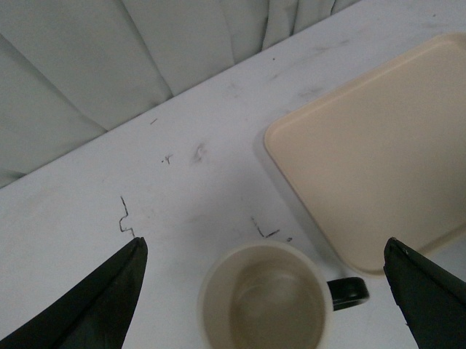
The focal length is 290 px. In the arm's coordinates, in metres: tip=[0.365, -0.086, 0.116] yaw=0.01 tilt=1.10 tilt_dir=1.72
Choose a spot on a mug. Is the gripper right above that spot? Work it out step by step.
Mug: at (266, 305)
Going straight down, the gripper lands at: (292, 315)
Offset right in the picture ≈ -0.024 m
Offset up in the picture ≈ 0.009 m
Picture right, in the arm's axes = (cos(yaw), sin(yaw)) = (cos(0.01), sin(0.01)) = (1.000, 0.010)
Picture up, in the arm's axes = (-sin(yaw), cos(yaw)) = (-0.010, 1.000)
Move = offset right × picture right + offset up × picture up = -0.024 × (1.000, 0.010) + 0.009 × (-0.010, 1.000) = (-0.024, 0.009) m
Goal = tip + move = (0.365, -0.086) + (-0.024, 0.009) = (0.341, -0.077) m
Length of the move = √((-0.024)² + 0.009²) = 0.026 m
Lined up (within 0.02 m)? 0.026 ≥ 0.02, so no
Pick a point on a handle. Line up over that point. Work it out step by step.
Handle: at (349, 291)
Going straight down, the gripper lands at: (292, 315)
Offset right in the picture ≈ 0.044 m
Offset up in the picture ≈ 0.008 m
Picture right, in the arm's axes = (cos(yaw), sin(yaw)) = (cos(0.01), sin(0.01)) = (1.000, 0.010)
Picture up, in the arm's axes = (-sin(yaw), cos(yaw)) = (-0.010, 1.000)
Move = offset right × picture right + offset up × picture up = 0.044 × (1.000, 0.010) + 0.008 × (-0.010, 1.000) = (0.044, 0.008) m
Goal = tip + move = (0.365, -0.086) + (0.044, 0.008) = (0.409, -0.078) m
Length of the move = √(0.044² + 0.008²) = 0.045 m
Lined up to begin with (within 0.02 m)? 0.045 ≥ 0.02, so no
